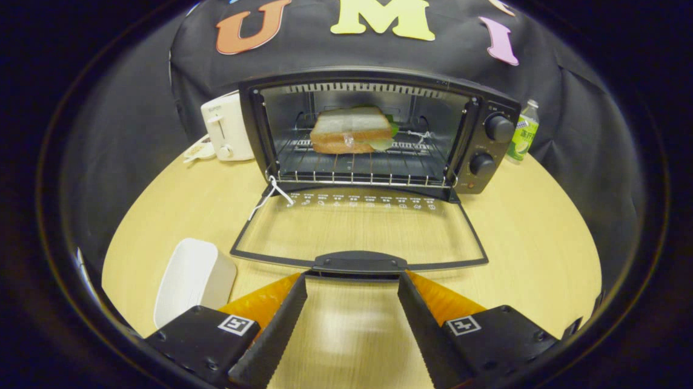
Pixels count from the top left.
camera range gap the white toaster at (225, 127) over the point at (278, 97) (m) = 0.072
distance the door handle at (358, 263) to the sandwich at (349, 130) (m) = 0.167
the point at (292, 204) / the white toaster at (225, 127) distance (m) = 0.219
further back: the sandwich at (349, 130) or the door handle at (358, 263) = sandwich
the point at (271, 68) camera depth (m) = 0.491
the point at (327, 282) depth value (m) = 0.183
